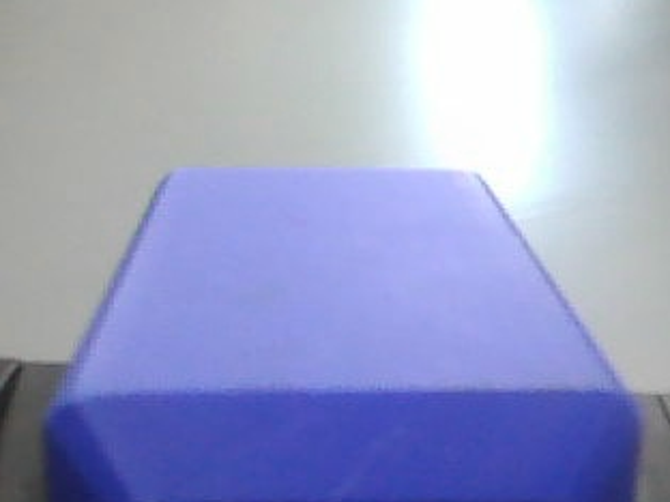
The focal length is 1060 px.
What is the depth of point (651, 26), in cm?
257.9
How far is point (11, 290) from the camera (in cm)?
185.2
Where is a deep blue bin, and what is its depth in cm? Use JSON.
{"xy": [344, 436], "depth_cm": 7.6}
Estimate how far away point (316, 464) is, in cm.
7.4
